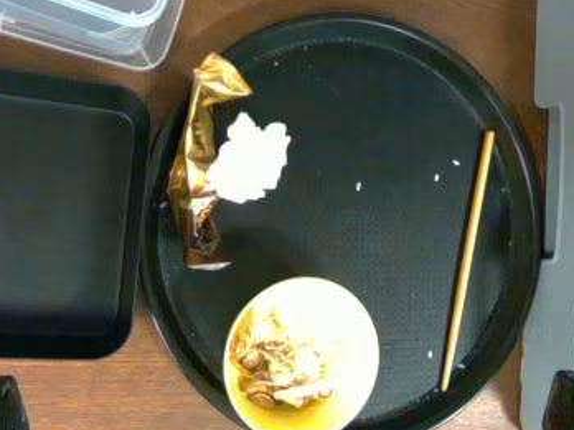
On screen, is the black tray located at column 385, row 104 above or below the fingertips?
Above.
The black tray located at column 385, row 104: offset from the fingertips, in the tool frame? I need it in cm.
Right by 8.4cm, down by 4.9cm, forward by 39.8cm.
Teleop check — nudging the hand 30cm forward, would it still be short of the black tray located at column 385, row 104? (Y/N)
Y.
